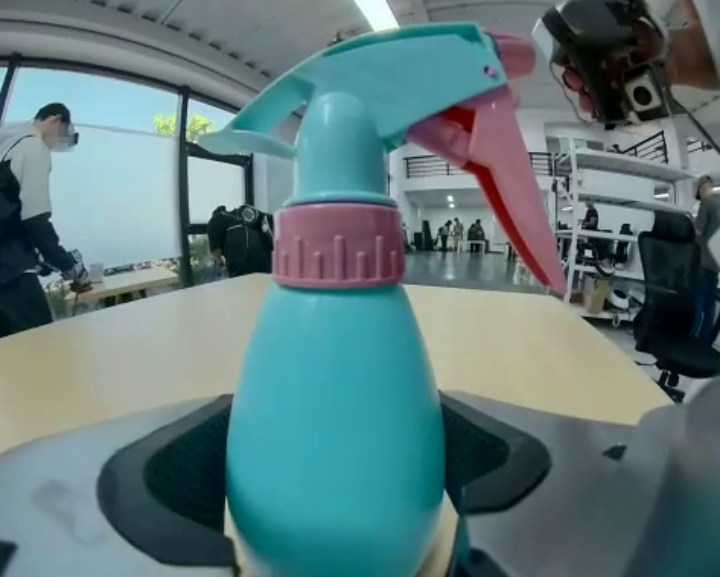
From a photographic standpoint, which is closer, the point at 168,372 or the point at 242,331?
the point at 168,372

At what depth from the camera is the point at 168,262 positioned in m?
1.797

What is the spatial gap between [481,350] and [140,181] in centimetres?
263.2

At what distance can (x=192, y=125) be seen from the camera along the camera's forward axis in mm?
1732

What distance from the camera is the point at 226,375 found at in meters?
0.236

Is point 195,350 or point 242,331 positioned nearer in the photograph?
point 195,350

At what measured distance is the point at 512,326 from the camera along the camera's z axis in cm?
38.5

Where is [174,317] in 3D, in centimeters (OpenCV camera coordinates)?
(-38.8, 6.4, 38.9)

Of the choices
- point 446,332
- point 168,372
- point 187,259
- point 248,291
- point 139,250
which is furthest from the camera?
point 187,259

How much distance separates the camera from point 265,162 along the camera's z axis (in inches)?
95.52

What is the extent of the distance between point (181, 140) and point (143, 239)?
1083 millimetres

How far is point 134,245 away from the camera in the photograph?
1.465m

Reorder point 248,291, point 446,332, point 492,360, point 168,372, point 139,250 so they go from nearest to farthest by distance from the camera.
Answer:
point 168,372
point 492,360
point 446,332
point 248,291
point 139,250

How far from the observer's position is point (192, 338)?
31.1 centimetres

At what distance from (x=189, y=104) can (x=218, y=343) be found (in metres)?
2.888

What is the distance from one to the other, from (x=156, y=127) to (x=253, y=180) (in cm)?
131.1

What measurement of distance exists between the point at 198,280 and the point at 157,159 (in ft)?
4.388

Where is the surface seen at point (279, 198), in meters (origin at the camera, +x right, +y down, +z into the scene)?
(-0.947, -1.083, 2.514)

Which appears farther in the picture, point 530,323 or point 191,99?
point 191,99

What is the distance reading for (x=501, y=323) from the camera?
39.8 centimetres

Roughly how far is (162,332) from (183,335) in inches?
2.09

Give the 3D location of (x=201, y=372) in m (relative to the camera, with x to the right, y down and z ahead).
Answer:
(-0.192, 0.106, 0.234)

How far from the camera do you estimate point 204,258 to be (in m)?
2.157
